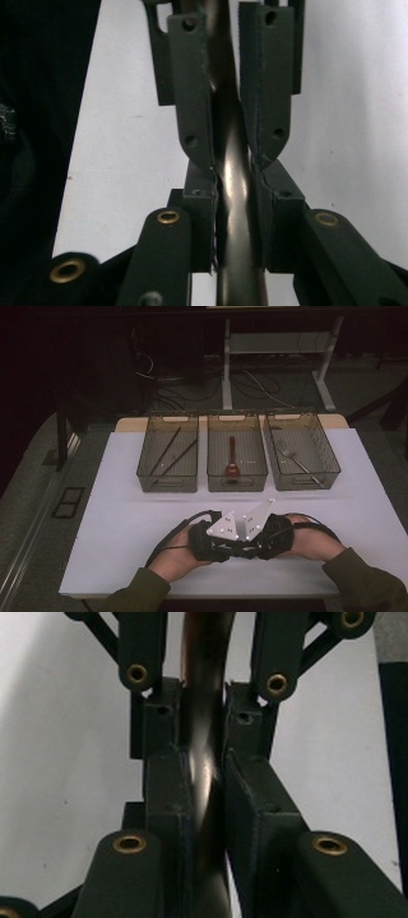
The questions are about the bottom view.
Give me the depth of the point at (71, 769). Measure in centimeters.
16.3 cm
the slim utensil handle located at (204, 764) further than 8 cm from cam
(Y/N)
Y
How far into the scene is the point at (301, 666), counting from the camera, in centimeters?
10.4 cm
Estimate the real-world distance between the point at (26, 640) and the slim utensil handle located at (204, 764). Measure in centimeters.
14.4 cm
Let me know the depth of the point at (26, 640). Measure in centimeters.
19.3 cm
